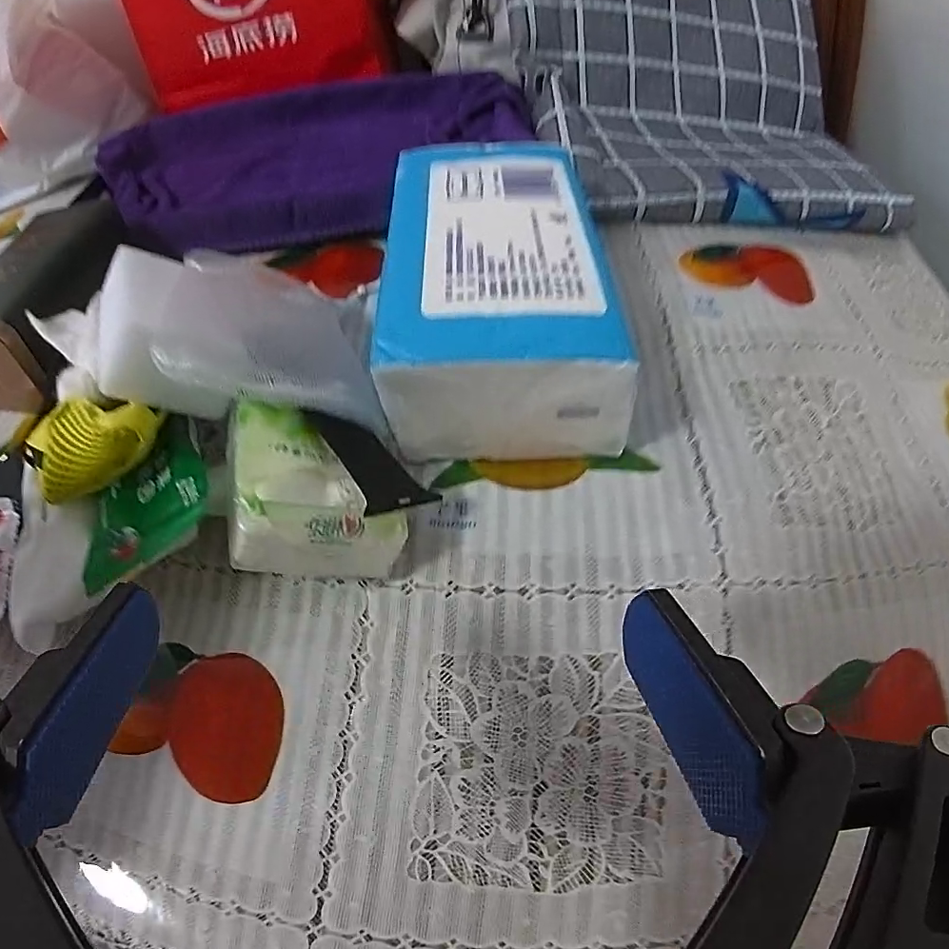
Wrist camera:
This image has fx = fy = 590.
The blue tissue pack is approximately 8.5 centimetres in width.
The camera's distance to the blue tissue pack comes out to 18.3 centimetres.
